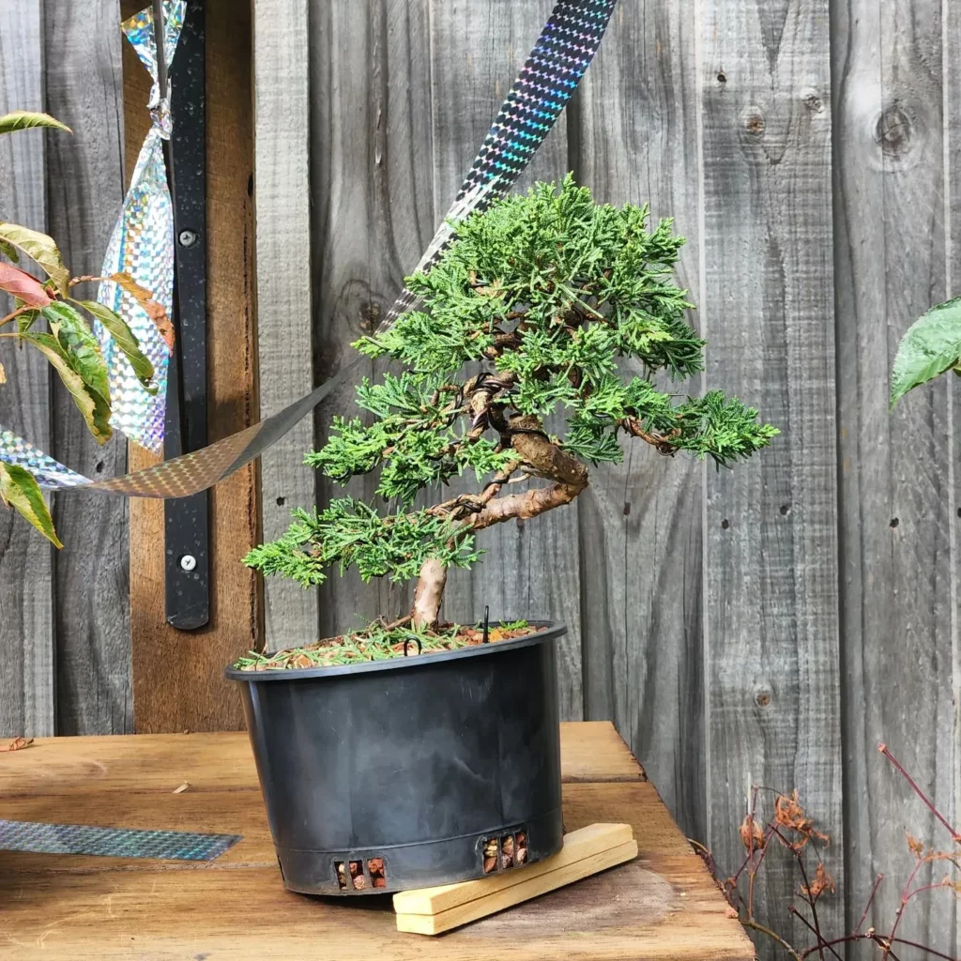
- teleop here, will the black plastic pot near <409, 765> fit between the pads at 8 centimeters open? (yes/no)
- no
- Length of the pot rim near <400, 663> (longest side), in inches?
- 7.6 inches
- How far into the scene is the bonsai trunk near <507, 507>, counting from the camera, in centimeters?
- 95.0 centimeters
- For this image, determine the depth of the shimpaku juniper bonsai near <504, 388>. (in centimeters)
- 91.9 centimeters
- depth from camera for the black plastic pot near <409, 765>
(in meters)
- 0.859 meters
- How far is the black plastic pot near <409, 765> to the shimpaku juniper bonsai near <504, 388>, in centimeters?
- 23.4 centimeters
